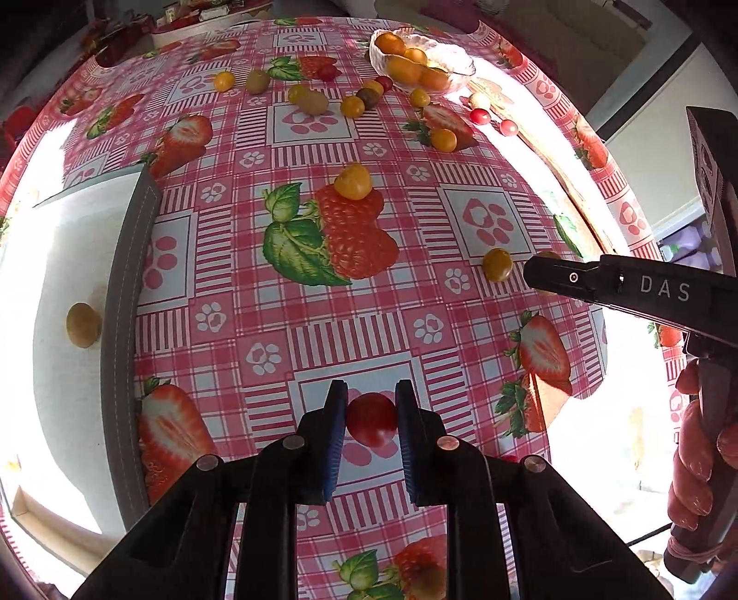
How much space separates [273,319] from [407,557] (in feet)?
0.550

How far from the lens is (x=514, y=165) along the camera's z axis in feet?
0.774

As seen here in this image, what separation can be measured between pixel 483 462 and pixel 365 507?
100 millimetres

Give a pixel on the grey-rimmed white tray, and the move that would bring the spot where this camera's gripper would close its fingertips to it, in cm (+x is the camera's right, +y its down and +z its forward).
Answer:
[126,295], offset (-14.3, -4.6, -1.0)

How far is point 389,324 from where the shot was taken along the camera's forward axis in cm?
16.5

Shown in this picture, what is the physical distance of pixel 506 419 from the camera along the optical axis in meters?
0.163

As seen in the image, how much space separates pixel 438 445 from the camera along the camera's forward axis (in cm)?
7.8

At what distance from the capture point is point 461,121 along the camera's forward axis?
9.44 inches

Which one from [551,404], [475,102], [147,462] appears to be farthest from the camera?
[475,102]

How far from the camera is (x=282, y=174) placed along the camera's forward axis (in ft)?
0.588

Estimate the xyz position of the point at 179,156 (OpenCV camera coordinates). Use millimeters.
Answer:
(-159, -132, 168)

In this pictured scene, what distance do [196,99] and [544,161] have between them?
1.275ft

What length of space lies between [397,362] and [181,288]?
138 millimetres

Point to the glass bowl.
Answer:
[455, 57]

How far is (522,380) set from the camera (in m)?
0.173

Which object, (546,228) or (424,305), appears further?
(546,228)

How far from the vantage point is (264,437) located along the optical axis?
0.135 metres

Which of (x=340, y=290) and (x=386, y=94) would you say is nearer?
(x=340, y=290)

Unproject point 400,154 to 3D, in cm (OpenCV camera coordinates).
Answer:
(2.3, -13.1, 20.5)

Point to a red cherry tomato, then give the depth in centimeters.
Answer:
[371,419], 10.9 centimeters
